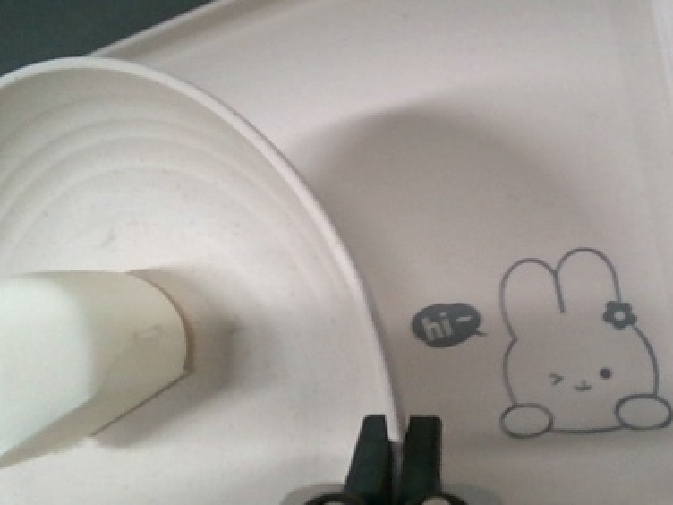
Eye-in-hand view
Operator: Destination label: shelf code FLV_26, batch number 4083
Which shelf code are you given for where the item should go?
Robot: FLV_26
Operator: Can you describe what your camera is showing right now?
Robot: A pale, smooth, bun-like object sits on a round cream dish over a light tray printed with a winking bunny and a 'hi~' speech bubble, with two black gripper fingers at the bottom.
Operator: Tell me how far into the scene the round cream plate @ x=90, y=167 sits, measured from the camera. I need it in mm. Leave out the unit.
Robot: 199
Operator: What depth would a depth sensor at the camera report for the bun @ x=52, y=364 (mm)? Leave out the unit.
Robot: 171
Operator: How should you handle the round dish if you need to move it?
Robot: Grip the rim and keep it level.
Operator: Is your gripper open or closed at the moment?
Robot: It is nearly closed, with only a narrow gap between the fingers.
